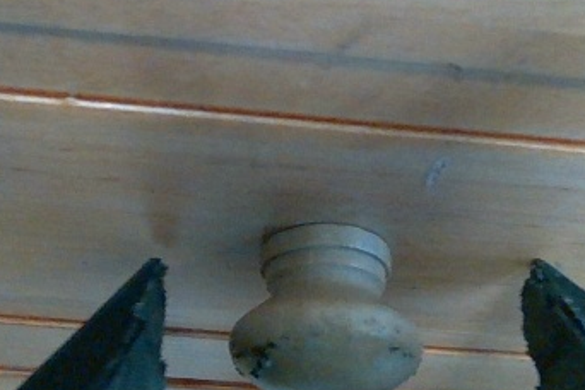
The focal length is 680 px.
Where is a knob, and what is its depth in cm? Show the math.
Location: (325, 315)
Edge pixels: (245, 314), (399, 314)
Size in the image = 399 - 245 = 154 px
True size ≈ 1.9 cm
Distance from the camera = focal length × true size / size in the image = 680 × 1.9 / 154 = 8.4 cm
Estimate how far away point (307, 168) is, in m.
0.080
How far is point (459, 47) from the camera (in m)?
0.065
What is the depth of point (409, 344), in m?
0.084
